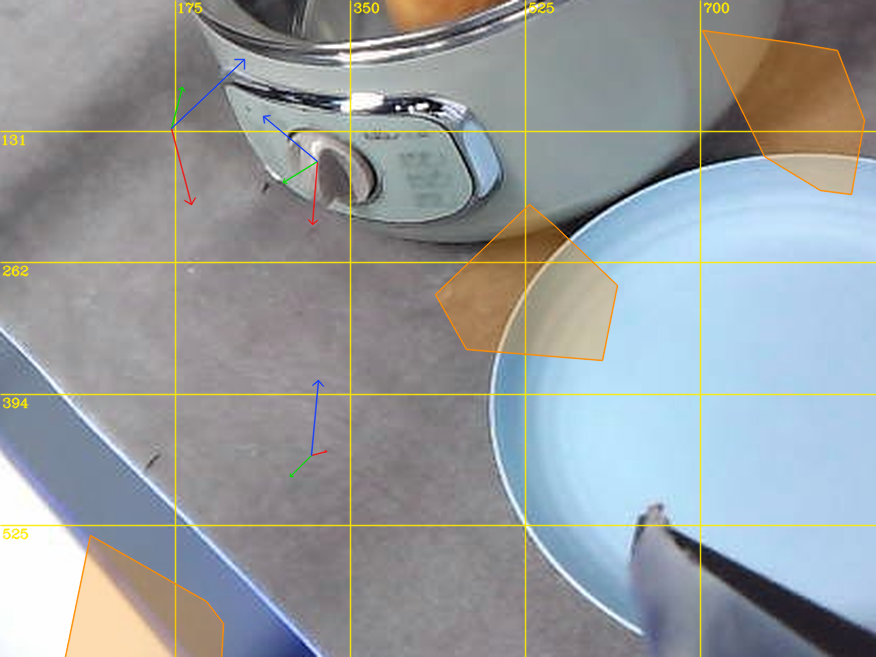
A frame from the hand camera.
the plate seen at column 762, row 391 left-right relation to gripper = right
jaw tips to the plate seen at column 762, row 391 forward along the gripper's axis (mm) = 212
